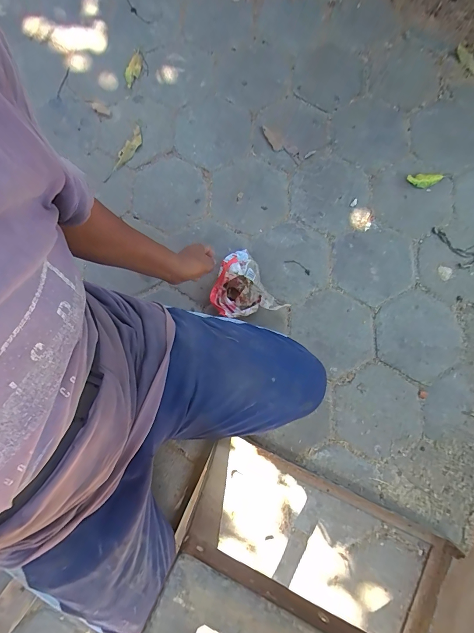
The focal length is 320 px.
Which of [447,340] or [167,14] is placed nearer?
[447,340]

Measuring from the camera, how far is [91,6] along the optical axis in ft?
2.98

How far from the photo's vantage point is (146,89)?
882 mm

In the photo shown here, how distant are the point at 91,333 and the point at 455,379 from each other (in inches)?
30.37

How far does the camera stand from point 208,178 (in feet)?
2.75

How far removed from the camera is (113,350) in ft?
1.26

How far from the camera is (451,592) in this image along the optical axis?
0.20 metres

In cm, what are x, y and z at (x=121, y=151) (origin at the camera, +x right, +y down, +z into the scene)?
(-30.0, -43.1, 84.3)

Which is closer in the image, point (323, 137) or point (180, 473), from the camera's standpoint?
point (180, 473)

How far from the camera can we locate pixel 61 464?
0.32 metres

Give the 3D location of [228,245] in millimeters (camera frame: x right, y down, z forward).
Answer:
(-22, -175, 802)

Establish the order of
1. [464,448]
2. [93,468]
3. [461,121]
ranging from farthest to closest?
[461,121]
[464,448]
[93,468]

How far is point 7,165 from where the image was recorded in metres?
0.19

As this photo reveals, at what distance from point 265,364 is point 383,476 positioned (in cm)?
43.3

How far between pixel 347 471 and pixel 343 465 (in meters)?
0.01

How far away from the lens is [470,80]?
794 mm

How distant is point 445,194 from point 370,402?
1.759 feet

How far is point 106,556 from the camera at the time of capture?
0.46 metres

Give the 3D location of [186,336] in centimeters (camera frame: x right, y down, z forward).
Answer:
(-7.7, 3.0, 48.8)

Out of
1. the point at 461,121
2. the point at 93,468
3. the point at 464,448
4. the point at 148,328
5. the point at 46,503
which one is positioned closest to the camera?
the point at 46,503

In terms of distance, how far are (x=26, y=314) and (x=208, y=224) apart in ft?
2.13

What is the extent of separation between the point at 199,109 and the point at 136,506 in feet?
3.04

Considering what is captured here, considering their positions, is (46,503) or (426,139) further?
(426,139)
